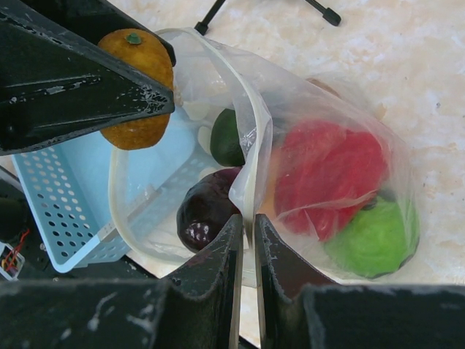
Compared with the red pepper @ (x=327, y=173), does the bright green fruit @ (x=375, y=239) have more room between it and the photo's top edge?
yes
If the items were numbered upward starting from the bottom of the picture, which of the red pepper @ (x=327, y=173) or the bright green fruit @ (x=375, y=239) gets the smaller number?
the bright green fruit
